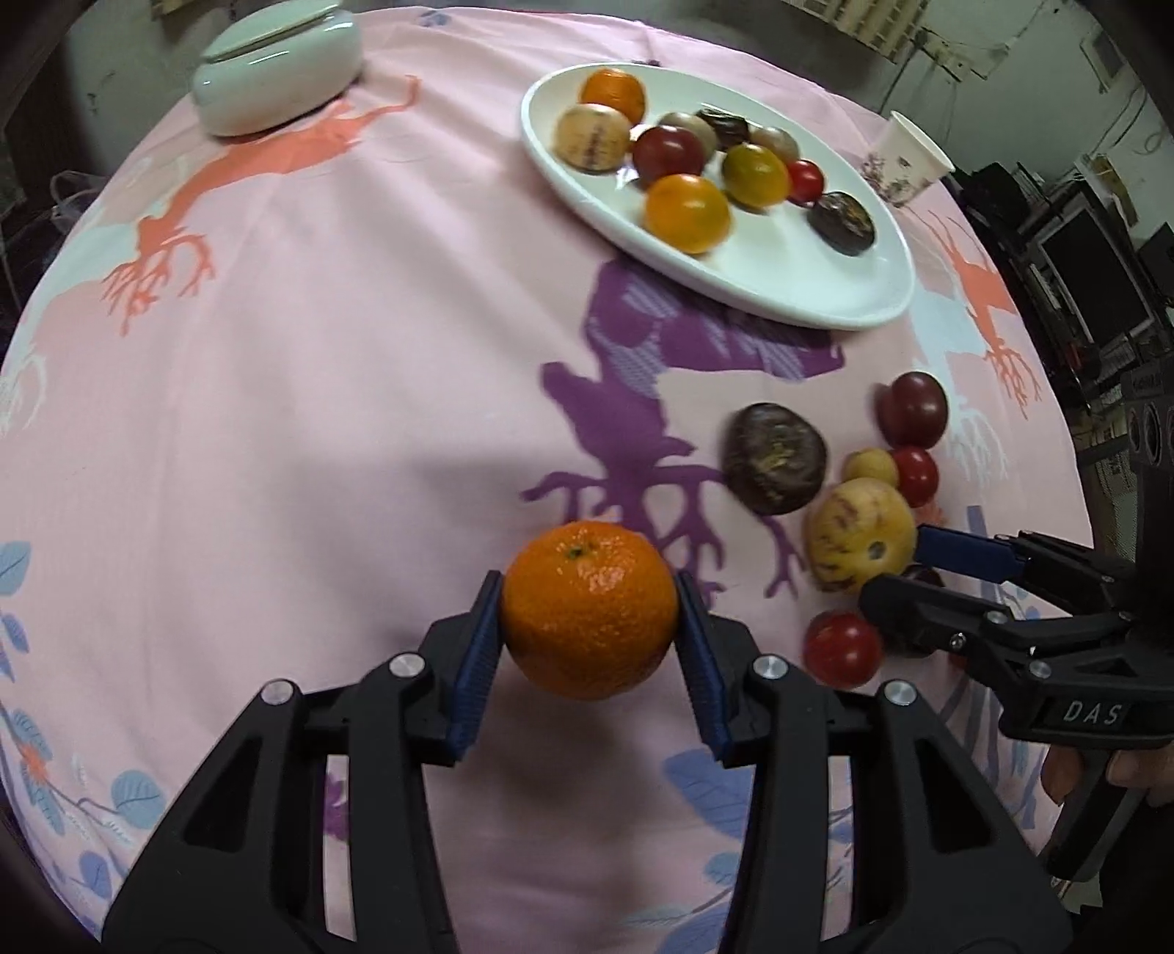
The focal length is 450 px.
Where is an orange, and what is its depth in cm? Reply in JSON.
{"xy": [588, 597], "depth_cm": 9.6}
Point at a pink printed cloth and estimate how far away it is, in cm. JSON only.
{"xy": [315, 365], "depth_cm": 14.8}
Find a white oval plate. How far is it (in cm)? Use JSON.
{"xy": [776, 269], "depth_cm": 21.2}
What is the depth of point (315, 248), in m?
0.163
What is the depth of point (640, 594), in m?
0.099
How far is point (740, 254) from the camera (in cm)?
20.9
